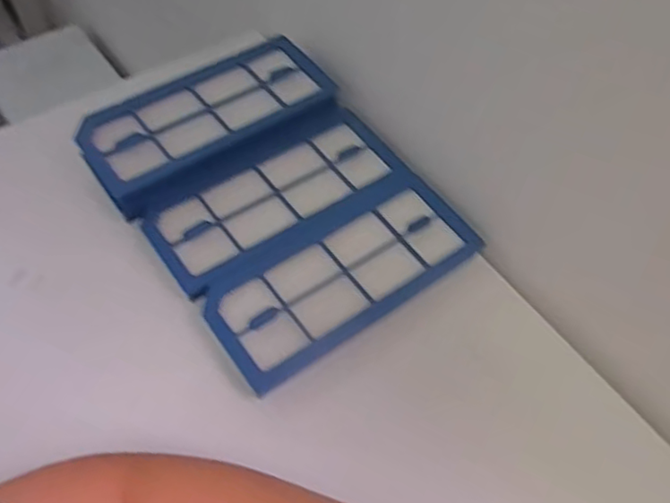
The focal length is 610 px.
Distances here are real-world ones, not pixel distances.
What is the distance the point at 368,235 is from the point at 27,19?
4.287 feet

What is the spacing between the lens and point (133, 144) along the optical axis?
0.471 m

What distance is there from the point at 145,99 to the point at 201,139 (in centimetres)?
6.7

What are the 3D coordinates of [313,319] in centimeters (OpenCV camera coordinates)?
(-1.6, 4.7, 42.3)

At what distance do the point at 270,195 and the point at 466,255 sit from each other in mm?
159

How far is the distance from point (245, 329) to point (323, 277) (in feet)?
0.230

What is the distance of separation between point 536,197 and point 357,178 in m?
0.143

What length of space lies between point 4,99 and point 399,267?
2.600 ft

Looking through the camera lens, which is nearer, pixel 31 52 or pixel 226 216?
pixel 226 216

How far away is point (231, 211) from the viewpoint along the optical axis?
0.468 meters

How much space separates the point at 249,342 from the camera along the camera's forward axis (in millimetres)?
410

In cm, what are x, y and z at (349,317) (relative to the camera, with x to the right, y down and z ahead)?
(1.0, 4.6, 42.7)

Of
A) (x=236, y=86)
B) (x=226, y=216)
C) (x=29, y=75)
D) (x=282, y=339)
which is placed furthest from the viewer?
(x=29, y=75)

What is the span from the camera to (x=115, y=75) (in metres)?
1.051

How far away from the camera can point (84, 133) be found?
47.7 centimetres

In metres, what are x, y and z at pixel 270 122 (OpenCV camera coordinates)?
(-0.054, -0.105, 0.504)

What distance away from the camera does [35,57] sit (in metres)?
0.964

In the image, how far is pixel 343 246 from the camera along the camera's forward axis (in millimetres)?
462

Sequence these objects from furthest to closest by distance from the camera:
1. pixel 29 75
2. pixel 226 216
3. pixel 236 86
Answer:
pixel 29 75 → pixel 236 86 → pixel 226 216

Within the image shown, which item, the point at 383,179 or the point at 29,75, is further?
the point at 29,75

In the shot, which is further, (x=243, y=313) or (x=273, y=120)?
(x=273, y=120)

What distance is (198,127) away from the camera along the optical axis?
1.601 feet

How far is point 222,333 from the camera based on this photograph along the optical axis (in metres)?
0.411
